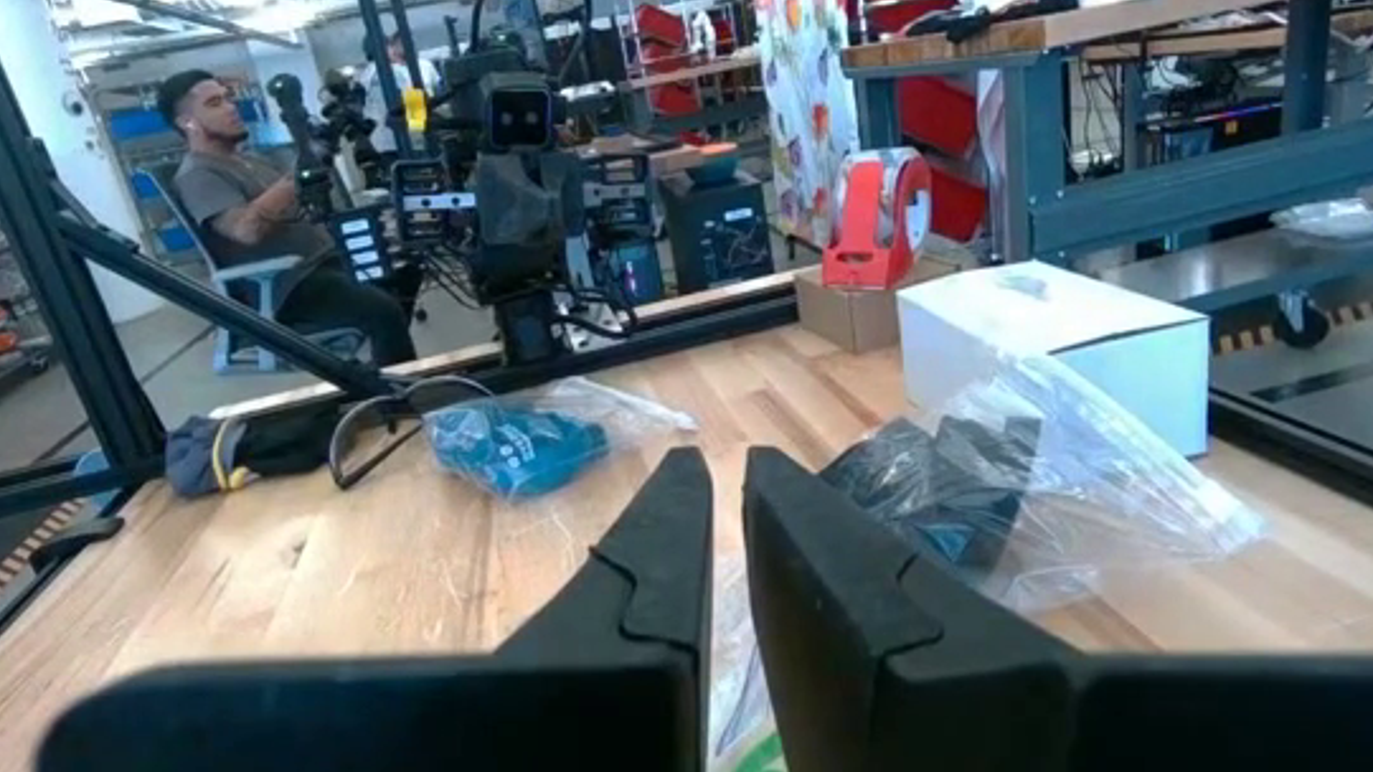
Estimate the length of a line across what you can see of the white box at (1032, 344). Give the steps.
Actual size ≈ 17.6 cm
Opposite edges: (899, 321), (1207, 375)
Apparent size = √((1207 − 899)² + (375 − 321)²) = 313 px
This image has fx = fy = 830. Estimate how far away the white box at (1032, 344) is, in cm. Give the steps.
Depth = focal length × actual size / apparent size = 830 × 17.6 / 313 = 46.7 cm
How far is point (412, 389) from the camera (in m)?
0.698
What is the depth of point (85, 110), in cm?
428.8
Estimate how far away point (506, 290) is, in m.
0.711
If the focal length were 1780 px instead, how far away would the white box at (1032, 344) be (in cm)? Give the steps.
Depth = focal length × actual size / apparent size = 1780 × 17.6 / 313 = 100.1 cm
